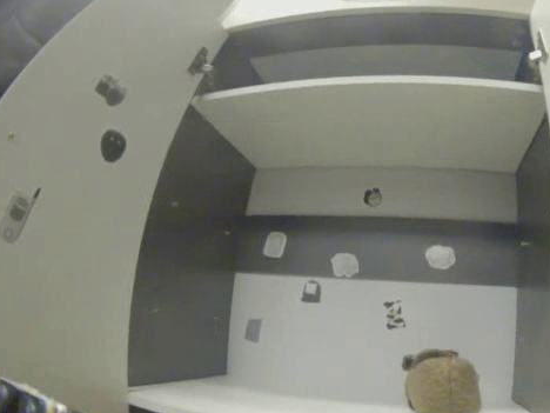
the spot at pixel x=252, y=201 distance from viewpoint - 73.5 cm.
far object the spot at pixel x=471, y=318 vs the spot at pixel x=474, y=393 - The spot at pixel x=471, y=318.
sensor-to-spot at pixel x=394, y=79 distance - 44.7 cm.
the spot at pixel x=131, y=210 or the spot at pixel x=354, y=171 nearer camera - The spot at pixel x=131, y=210.
the spot at pixel x=511, y=338 depth estimate - 45.0 cm.
